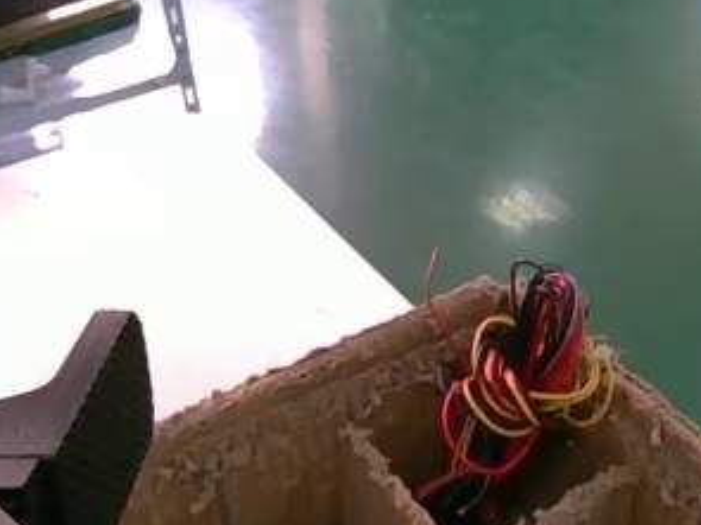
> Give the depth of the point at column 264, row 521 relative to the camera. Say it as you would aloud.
Forty-three centimetres
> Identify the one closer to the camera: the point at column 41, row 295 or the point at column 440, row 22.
The point at column 41, row 295
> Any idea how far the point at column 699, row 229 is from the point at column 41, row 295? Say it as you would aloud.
One hundred fifty-four centimetres
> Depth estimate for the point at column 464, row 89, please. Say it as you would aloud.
Two hundred sixty centimetres
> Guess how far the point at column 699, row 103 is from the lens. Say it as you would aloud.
Two hundred forty-eight centimetres
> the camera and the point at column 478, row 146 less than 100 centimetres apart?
No
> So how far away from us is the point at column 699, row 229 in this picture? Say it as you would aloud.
Two hundred eight centimetres
